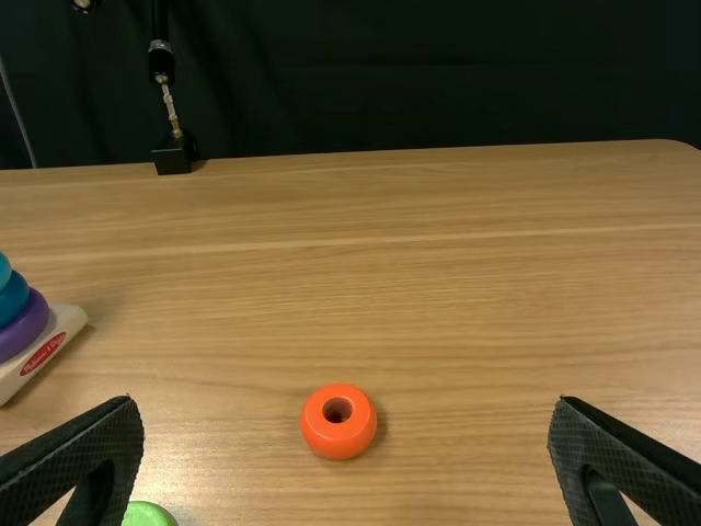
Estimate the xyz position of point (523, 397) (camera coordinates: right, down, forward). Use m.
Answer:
(0.113, 0.083, 0.266)

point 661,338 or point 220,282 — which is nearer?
point 661,338

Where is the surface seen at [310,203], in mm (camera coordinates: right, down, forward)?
(-38, -70, 486)

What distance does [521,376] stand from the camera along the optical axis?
10.98 inches

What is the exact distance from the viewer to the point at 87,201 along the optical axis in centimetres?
52.2

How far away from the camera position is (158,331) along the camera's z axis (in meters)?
0.330

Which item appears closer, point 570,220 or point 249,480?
point 249,480

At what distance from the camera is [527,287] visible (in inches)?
13.79

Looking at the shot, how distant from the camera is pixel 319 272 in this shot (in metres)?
0.381

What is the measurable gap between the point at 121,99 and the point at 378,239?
0.517 metres

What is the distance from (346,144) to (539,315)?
1.554 ft

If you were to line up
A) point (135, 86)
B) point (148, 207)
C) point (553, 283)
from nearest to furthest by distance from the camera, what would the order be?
point (553, 283) → point (148, 207) → point (135, 86)

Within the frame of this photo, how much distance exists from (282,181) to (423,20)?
0.314 metres

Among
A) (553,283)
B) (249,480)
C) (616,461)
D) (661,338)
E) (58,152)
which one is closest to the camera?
(616,461)

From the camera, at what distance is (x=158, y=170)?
0.571 m

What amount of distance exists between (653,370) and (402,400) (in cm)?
16.8

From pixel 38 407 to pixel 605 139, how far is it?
78.7 cm

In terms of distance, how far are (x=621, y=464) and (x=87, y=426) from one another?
0.093 meters

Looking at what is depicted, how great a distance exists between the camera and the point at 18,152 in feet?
2.296

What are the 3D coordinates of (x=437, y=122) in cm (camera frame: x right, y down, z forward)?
(14.9, -22.7, 67.4)

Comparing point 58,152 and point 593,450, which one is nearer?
point 593,450

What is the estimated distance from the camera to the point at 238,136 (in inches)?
28.00

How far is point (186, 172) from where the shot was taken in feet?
1.882
